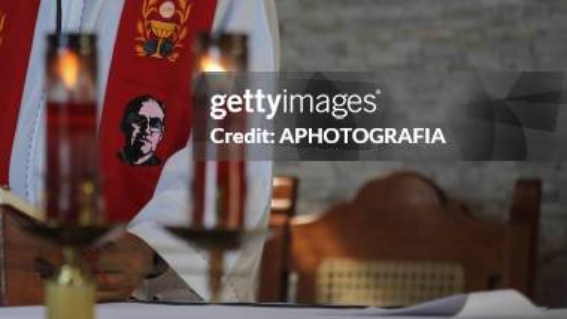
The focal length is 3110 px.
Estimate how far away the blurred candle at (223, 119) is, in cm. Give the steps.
Endpoints: (222, 31), (218, 229)
Physical size ≈ 21.2 cm
Size in pixels = √((222 − 218)² + (229 − 31)²) = 198 px
Depth = focal length × physical size ÷ size in pixels = 3110 × 21.2 ÷ 198 = 333.0 cm
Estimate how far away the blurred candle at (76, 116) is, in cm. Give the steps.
Endpoints: (72, 31), (72, 225)
Physical size ≈ 20.4 cm
Size in pixels = 225 − 31 = 194 px
Depth = focal length × physical size ÷ size in pixels = 3110 × 20.4 ÷ 194 = 327.0 cm
